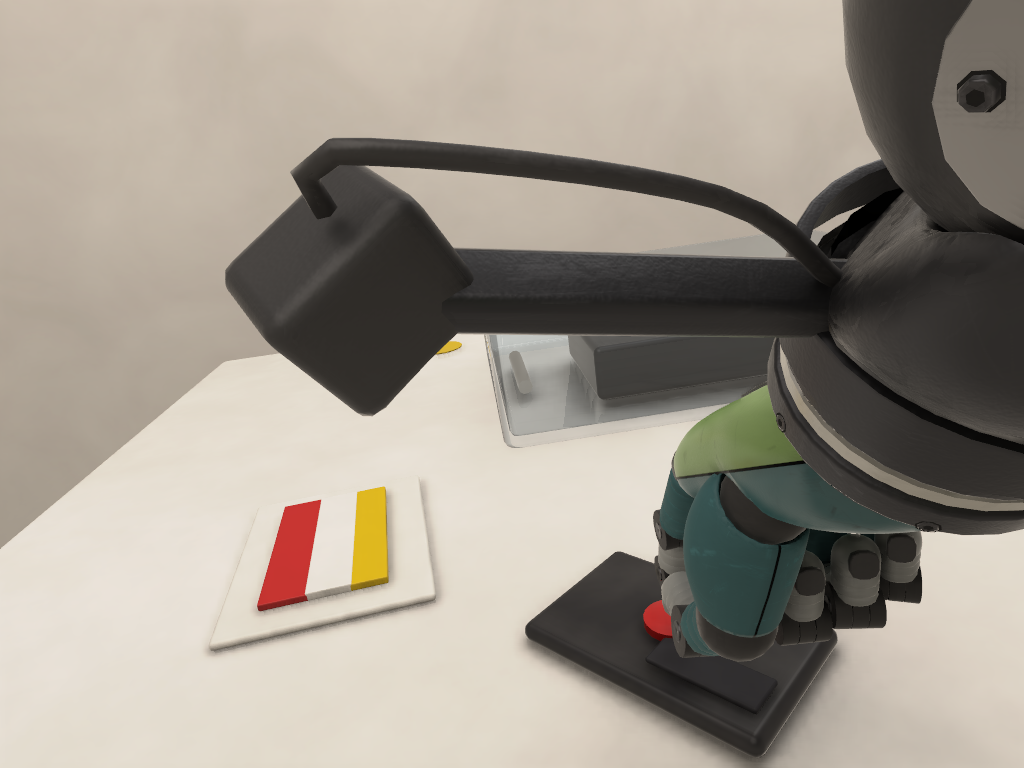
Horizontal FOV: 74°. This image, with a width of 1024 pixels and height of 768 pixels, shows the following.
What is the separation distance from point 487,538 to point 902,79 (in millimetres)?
380

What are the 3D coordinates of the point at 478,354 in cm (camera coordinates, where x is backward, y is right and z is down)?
(-84.1, -4.2, -3.7)

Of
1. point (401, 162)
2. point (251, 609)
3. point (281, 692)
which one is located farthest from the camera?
point (251, 609)

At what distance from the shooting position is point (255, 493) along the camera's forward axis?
533mm

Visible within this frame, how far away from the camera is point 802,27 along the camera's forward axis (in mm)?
1390

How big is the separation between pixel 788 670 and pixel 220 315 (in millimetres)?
1429

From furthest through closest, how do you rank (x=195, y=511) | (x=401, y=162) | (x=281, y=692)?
(x=195, y=511)
(x=281, y=692)
(x=401, y=162)

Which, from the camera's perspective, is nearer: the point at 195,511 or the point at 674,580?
the point at 674,580

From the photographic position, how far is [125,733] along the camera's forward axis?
30.4 centimetres

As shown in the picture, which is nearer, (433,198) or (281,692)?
(281,692)

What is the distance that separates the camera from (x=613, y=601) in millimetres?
331

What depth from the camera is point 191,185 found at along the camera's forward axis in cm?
138.1

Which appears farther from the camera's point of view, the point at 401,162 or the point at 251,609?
the point at 251,609

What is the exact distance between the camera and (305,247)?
3.39 inches

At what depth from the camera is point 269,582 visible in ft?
1.278

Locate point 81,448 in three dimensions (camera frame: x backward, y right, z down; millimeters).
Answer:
(-1526, -975, 146)

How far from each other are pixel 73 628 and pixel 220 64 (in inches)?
49.11

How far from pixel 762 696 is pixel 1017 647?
11.8cm

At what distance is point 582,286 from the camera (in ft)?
0.316

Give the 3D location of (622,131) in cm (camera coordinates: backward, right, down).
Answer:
(-142.1, 23.3, -53.2)

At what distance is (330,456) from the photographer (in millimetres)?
586

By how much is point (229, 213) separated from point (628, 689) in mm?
1376

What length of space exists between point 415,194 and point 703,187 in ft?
4.619
